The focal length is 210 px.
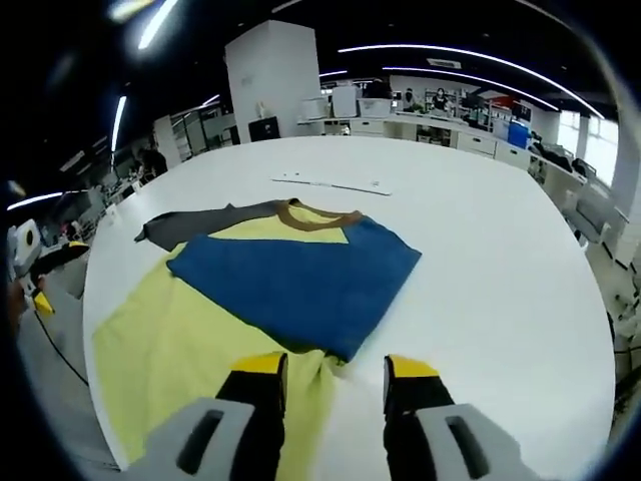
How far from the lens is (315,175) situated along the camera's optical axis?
465 mm

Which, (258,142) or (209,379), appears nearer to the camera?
(209,379)

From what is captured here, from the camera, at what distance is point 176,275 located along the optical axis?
235 mm

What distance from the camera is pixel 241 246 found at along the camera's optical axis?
27.0 cm

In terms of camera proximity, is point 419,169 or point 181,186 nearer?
point 419,169

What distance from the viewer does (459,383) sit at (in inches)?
4.71

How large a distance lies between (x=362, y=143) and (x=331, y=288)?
0.716 metres

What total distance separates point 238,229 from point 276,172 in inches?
11.44

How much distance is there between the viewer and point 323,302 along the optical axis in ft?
0.618

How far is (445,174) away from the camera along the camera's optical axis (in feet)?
1.437

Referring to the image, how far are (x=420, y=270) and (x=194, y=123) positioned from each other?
6.788 meters

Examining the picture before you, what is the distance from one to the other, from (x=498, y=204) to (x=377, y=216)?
27.2 centimetres

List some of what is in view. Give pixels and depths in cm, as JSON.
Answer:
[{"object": "blue sleeve", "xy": [300, 271], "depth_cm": 22.3}]

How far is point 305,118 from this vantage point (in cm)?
221.7

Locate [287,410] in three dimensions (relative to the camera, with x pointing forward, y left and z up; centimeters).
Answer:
(12.1, 3.2, -11.0)

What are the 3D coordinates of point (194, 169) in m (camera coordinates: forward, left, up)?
(0.869, 0.719, 0.459)

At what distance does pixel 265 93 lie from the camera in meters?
2.016
